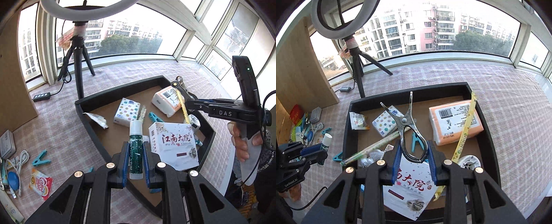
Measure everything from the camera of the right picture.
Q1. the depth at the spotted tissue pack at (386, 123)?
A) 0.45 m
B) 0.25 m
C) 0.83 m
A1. B) 0.25 m

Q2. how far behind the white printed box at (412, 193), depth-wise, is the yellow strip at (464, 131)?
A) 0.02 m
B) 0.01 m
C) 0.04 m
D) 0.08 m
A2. C) 0.04 m

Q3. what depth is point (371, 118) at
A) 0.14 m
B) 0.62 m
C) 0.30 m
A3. C) 0.30 m

